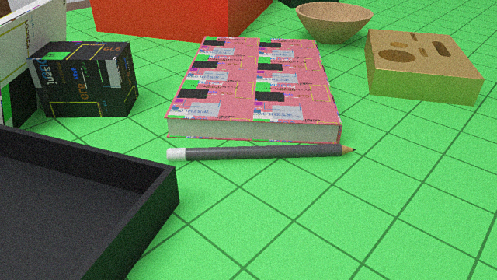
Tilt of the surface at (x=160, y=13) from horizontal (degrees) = 90
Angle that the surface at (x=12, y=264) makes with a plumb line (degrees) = 90
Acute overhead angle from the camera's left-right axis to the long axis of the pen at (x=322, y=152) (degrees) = 4
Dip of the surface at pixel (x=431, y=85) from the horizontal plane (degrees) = 90
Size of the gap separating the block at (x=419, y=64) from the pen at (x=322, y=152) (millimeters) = 113
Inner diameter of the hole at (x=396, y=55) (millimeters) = 39
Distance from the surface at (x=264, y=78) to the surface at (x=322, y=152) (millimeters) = 113
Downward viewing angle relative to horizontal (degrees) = 34
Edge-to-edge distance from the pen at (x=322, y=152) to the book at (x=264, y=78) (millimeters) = 9
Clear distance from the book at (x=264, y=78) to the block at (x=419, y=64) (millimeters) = 46
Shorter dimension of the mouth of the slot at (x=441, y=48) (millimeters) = 12
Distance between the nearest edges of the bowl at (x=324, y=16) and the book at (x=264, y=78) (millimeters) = 24
